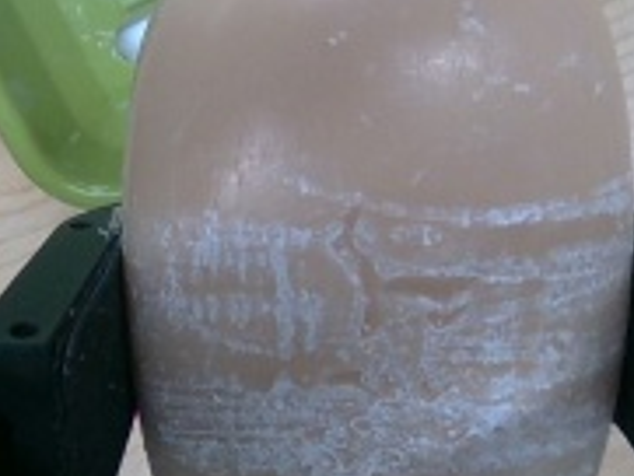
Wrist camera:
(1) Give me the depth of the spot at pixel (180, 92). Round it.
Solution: roughly 7 centimetres
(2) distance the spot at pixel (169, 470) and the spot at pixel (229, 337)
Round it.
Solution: roughly 2 centimetres
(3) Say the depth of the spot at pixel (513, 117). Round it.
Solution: roughly 6 centimetres
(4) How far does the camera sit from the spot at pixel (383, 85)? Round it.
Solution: roughly 6 centimetres
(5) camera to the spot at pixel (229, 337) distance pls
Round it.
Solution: roughly 7 centimetres
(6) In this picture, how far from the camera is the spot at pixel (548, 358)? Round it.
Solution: roughly 7 centimetres
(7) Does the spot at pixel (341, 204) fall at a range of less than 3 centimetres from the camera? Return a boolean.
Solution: false
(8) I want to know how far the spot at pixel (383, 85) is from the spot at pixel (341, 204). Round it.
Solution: roughly 1 centimetre
